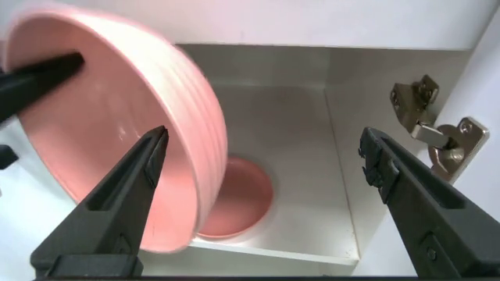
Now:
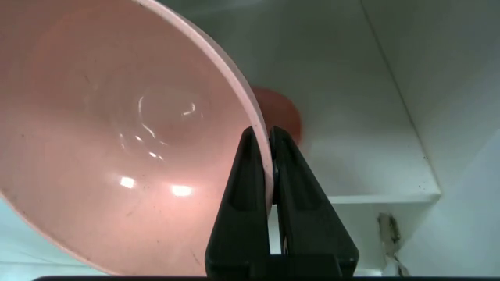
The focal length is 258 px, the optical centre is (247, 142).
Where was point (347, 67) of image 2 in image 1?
[311, 156]
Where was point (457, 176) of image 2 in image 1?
[367, 248]
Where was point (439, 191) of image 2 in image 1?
[358, 258]
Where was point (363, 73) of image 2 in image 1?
[321, 164]
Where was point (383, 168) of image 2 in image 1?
[325, 236]
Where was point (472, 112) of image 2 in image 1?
[375, 209]
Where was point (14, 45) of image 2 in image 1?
[138, 137]
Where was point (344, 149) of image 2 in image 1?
[301, 218]
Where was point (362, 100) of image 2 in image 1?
[318, 183]
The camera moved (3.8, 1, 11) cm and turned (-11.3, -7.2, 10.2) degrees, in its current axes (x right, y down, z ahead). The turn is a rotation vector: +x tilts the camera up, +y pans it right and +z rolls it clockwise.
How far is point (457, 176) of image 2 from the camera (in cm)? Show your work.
Match in image 1: (367, 248)
Lens distortion: small
Without the rotation = (367, 248) rotated by (11.3, 7.2, -10.2) degrees = (414, 172)
Parallax in x = 414 - 457 = -43 px
Pixels from centre = 414 - 247 = 167 px
Depth = (focal length * move right - pixels from centre * move ahead) / parallax = (258 * 3.8 - 167 * 11) / (-43) = (980.4 - 1837) / (-43) = -856.6 / (-43) = 19.9 cm
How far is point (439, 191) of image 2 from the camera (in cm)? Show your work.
Match in image 1: (358, 258)
Lens distortion: small
Without the rotation = (358, 258) rotated by (11.3, 7.2, -10.2) degrees = (406, 183)
Parallax in x = 406 - 439 = -33 px
Pixels from centre = 406 - 247 = 159 px
Depth = (focal length * move right - pixels from centre * move ahead) / parallax = (258 * 3.8 - 159 * 11) / (-33) = (980.4 - 1749) / (-33) = -768.6 / (-33) = 23.3 cm
